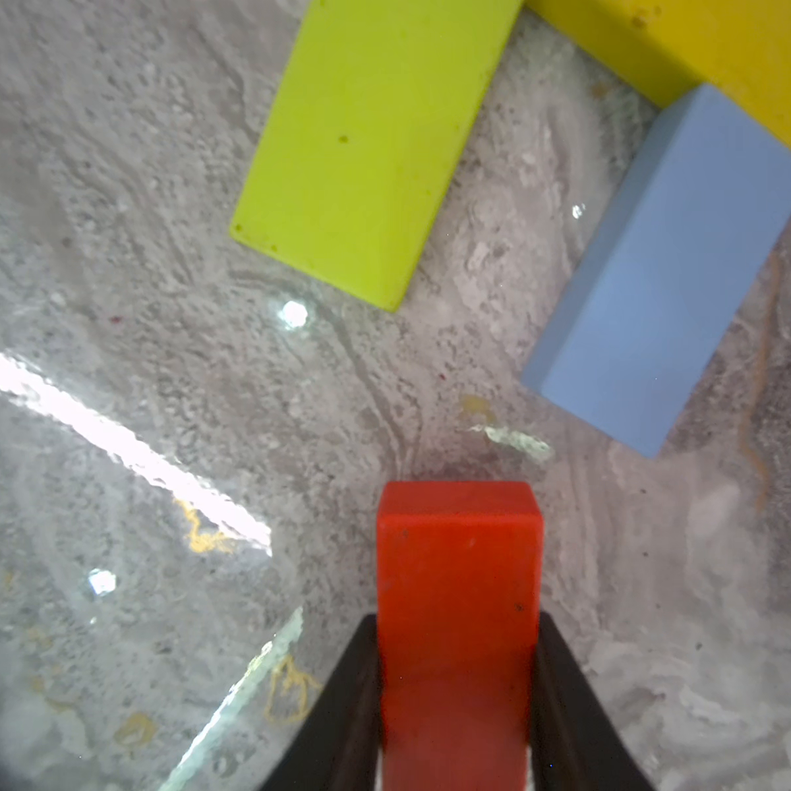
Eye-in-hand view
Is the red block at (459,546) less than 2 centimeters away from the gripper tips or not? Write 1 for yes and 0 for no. 0
